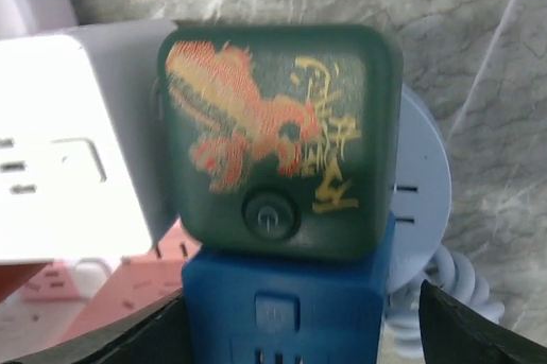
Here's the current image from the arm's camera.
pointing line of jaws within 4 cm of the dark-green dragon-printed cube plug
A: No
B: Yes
A

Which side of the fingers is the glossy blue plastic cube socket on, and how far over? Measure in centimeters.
0.6 cm left

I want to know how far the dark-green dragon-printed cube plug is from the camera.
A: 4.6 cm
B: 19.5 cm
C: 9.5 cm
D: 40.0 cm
C

